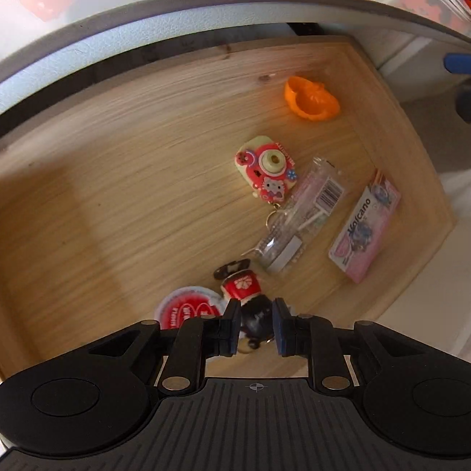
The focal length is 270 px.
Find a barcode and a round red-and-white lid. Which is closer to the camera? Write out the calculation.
Barcode: at (329, 195), depth ~ 23.1 cm
Round red-and-white lid: at (190, 306), depth ~ 18.9 cm
Depths: 18.9 < 23.1
Closer: round red-and-white lid
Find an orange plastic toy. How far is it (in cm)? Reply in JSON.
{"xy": [311, 98], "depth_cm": 24.6}
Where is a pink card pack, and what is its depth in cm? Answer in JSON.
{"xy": [367, 232], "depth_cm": 24.5}
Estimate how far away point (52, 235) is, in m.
0.163
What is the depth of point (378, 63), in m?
0.228
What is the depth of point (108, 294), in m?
0.176
